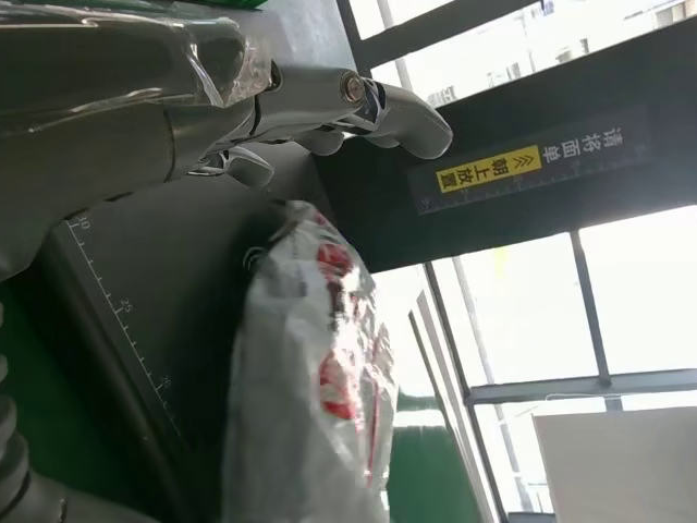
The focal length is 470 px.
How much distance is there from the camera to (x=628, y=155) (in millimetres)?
376

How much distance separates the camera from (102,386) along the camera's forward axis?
22.1 cm

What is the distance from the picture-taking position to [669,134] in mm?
364

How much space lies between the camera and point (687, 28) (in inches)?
13.55

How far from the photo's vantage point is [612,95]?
368 mm

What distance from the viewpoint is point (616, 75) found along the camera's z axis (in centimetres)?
36.4

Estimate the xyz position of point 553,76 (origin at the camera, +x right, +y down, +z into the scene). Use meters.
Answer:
(0.161, -0.145, 0.377)

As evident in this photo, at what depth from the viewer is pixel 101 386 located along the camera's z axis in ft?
0.724

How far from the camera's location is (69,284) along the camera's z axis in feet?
0.686

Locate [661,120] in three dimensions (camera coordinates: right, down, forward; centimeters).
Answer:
(23.5, -10.6, 36.2)

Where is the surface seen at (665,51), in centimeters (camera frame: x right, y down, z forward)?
(23.0, -15.2, 35.1)

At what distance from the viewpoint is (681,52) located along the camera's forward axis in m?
0.348
